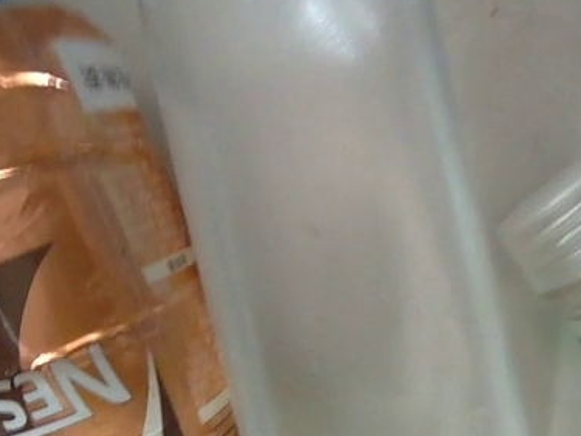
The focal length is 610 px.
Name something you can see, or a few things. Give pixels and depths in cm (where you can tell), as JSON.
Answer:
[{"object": "brown-labelled bottle", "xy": [39, 295], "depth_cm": 11.2}, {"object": "clear bottle", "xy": [335, 295]}]

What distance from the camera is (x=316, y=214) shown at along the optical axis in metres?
0.111

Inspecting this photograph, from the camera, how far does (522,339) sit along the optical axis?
0.155 m

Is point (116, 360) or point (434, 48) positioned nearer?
point (116, 360)

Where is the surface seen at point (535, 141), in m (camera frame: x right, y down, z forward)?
(0.065, -0.020, 0.157)

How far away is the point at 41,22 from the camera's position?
0.118 metres

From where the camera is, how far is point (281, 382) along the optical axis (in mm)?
112

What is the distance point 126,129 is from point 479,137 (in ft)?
0.292

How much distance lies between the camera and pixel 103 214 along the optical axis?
11.6cm

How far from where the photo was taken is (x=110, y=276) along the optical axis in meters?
0.115

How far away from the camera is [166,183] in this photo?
13.0 centimetres

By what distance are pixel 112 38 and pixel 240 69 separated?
0.074 m

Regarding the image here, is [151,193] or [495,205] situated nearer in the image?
[151,193]

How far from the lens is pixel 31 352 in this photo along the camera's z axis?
112 millimetres

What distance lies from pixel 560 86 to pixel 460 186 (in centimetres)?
3.9

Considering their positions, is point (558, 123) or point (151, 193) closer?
point (151, 193)

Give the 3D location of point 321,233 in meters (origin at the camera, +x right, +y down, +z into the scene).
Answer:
(0.006, 0.003, 0.110)
